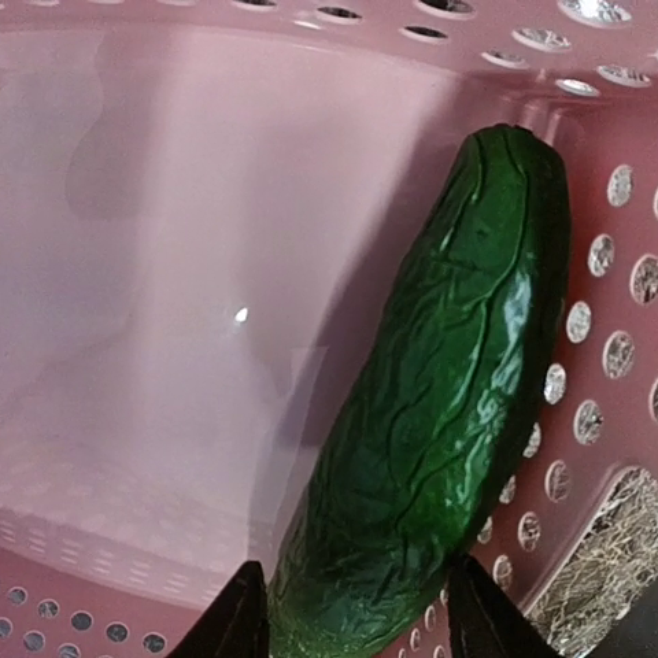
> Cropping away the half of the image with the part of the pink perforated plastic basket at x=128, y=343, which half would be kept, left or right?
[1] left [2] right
[2]
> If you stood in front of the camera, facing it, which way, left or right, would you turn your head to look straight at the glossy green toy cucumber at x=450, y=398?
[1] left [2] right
[1]
